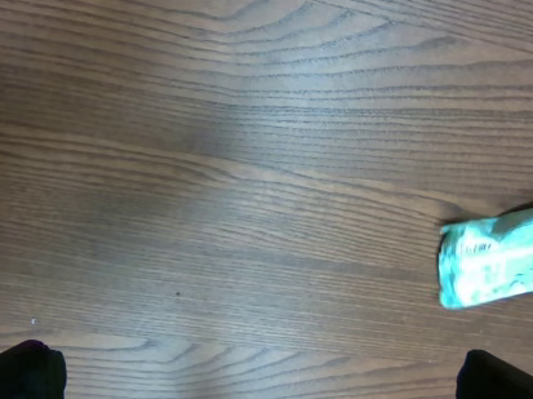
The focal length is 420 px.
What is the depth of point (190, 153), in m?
0.315
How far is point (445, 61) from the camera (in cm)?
32.0
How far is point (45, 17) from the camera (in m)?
0.277
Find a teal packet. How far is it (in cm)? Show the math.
Location: (497, 251)
Edge pixels: (507, 215), (523, 292)
Apparent size = sqrt((523 - 507)^2 + (292 - 215)^2) = 79 px
Real size: about 7.0 cm
Distance = focal length * real size / apparent size = 420 * 7.0 / 79 = 37.2 cm
